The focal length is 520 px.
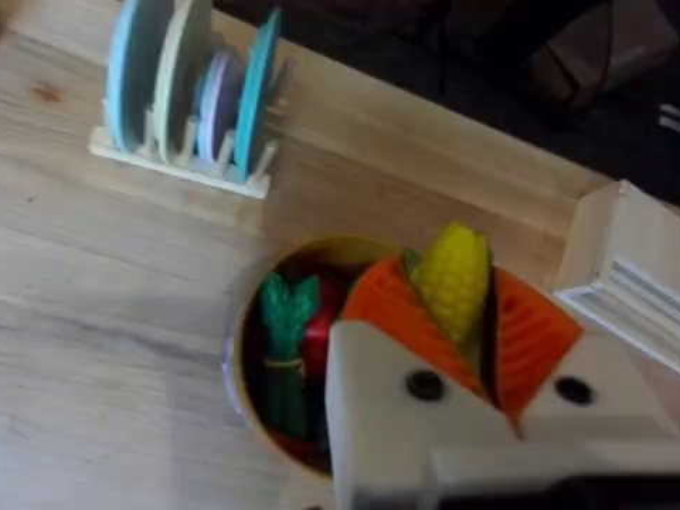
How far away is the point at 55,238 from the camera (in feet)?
1.10

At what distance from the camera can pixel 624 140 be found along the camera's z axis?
1.94m

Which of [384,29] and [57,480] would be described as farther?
[384,29]

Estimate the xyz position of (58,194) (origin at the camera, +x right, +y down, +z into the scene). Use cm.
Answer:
(-19.1, -4.1, 34.4)

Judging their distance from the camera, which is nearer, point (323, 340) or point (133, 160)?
point (323, 340)

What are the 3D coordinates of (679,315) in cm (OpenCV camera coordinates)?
(31.1, 5.5, 48.4)

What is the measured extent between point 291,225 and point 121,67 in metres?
0.17

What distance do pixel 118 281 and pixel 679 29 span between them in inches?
104.71

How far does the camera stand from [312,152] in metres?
0.43

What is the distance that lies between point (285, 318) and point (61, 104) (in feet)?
0.76

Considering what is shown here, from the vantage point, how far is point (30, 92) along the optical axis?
356mm

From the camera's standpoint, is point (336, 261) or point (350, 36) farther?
point (350, 36)

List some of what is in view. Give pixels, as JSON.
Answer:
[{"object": "vegetable", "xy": [455, 281]}, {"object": "bucket", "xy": [242, 371]}]

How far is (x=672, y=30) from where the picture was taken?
6.584 feet

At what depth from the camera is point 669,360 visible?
1.649ft

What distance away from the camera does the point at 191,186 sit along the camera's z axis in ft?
1.25

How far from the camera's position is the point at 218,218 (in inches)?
15.02

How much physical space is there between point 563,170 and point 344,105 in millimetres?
237
